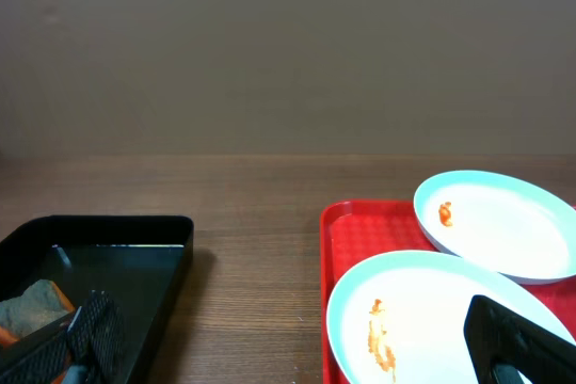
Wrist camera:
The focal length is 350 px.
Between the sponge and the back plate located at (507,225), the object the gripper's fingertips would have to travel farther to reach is the back plate.
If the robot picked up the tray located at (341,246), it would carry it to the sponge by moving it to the left in the frame.
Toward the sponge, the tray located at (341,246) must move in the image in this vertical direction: down.
